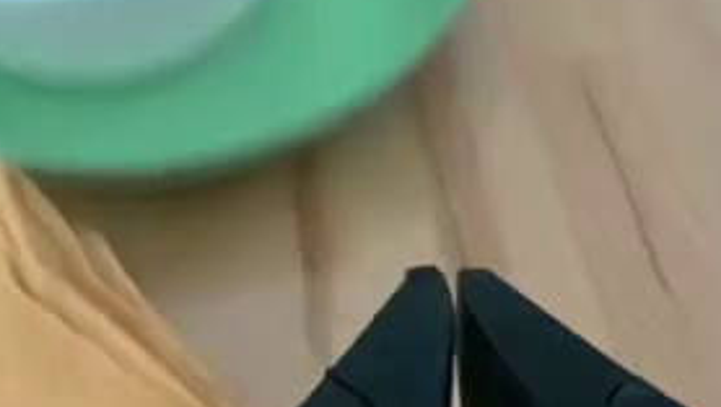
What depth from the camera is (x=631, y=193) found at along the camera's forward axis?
303 mm

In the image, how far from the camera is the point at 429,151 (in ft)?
1.037

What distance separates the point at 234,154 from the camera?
268mm

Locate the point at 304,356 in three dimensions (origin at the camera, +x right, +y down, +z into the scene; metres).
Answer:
(-0.017, 0.047, 0.264)

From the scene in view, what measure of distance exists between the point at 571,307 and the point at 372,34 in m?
0.136

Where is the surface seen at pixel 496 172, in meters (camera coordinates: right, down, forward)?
(0.051, -0.012, 0.310)

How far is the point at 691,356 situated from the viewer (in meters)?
0.262

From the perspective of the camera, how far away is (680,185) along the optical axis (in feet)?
0.999

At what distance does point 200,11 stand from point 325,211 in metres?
0.086

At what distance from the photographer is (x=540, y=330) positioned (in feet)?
0.282

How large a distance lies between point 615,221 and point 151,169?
0.522 ft

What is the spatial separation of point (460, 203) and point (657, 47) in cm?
12.4

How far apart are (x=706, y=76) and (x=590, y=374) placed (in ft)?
0.988

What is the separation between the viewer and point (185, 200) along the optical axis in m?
0.301

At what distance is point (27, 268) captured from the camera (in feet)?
0.702

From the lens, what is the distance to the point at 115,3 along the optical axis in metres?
0.277

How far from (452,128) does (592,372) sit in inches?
9.91

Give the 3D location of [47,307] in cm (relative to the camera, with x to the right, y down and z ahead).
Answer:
(-7.6, 2.5, 20.9)
